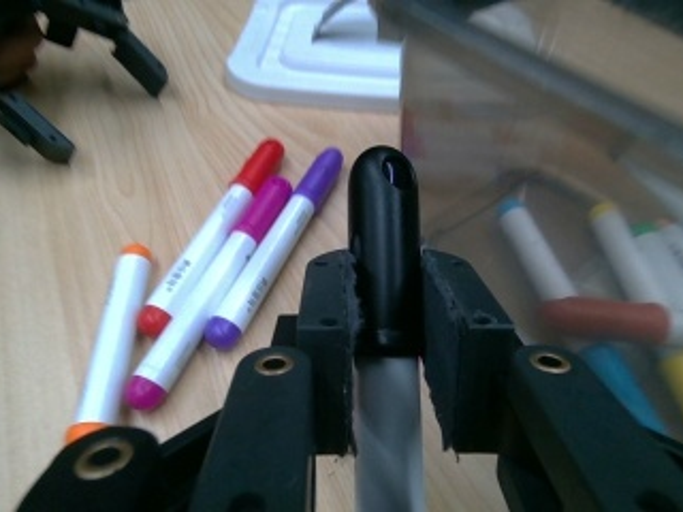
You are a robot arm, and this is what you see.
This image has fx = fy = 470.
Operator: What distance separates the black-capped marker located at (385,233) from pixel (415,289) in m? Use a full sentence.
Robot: The actual distance between the black-capped marker located at (385,233) and pixel (415,289) is close to 0.014 metres.
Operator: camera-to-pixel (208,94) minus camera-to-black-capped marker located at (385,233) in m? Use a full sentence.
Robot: Along the viewing axis, pixel (208,94) lies beyond the black-capped marker located at (385,233) by 0.225 metres.
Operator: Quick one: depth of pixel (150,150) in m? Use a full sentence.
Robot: Pixel (150,150) sits 0.291 metres from the camera.
